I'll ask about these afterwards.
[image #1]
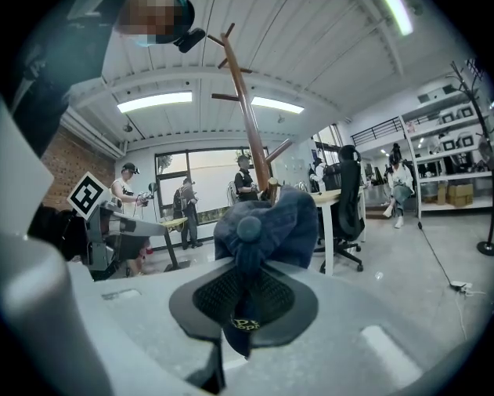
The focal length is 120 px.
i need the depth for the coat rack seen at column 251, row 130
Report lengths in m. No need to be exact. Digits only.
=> 0.3
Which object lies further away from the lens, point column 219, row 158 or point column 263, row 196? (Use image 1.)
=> point column 219, row 158
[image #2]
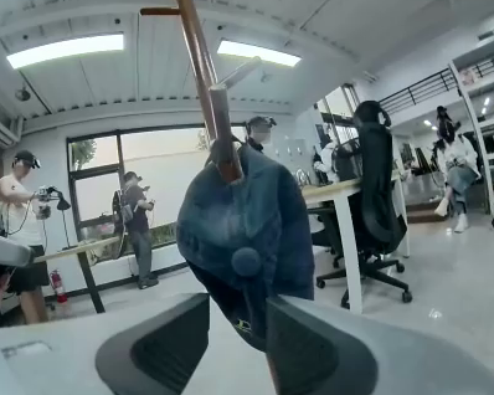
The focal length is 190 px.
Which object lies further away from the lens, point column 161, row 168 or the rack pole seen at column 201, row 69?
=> point column 161, row 168
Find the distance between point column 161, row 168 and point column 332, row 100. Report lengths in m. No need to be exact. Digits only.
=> 5.1
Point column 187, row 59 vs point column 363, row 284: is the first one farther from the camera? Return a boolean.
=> true
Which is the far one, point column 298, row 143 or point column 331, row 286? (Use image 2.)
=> point column 298, row 143
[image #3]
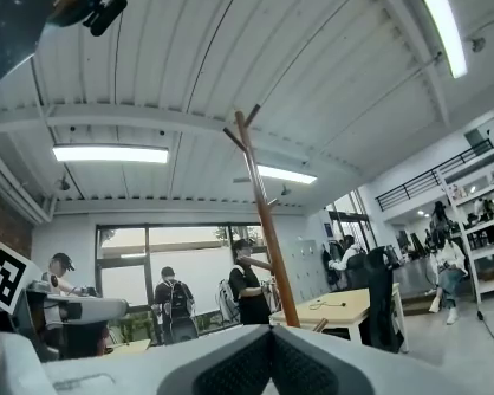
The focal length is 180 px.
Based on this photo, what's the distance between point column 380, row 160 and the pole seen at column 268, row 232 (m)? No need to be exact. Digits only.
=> 3.8
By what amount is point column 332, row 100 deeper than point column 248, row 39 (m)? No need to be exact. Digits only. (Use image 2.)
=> 3.0
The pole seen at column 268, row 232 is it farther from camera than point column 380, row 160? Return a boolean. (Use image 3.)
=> false
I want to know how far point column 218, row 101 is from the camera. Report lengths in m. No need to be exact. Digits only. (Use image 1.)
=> 2.0
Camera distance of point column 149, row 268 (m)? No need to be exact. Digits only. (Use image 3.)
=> 2.9
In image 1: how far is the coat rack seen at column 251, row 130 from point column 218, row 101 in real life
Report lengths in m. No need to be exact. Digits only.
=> 2.5
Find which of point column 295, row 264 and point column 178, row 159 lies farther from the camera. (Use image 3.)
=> point column 295, row 264
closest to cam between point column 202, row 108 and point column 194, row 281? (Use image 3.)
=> point column 202, row 108
